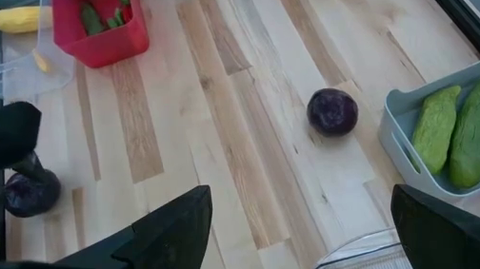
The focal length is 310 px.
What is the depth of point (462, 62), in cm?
45.1
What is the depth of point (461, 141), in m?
0.36
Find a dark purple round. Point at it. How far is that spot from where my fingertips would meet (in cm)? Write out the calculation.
Where the fingertips would meet: at (305, 199), depth ≈ 10.9 cm
Dark purple round: at (331, 105), depth ≈ 38.4 cm
Ahead = object depth - fingertip depth = 38.4 - 10.9 = 27.5 cm
Right of the fingertips ≈ 6.0 cm
Down from the fingertips ≈ -6.9 cm
Straight-line distance = √(ahead² + right² + down²) = √(27.5² + 6.0² + (-6.9)²) = 29.0 cm
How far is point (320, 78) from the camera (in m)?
0.47
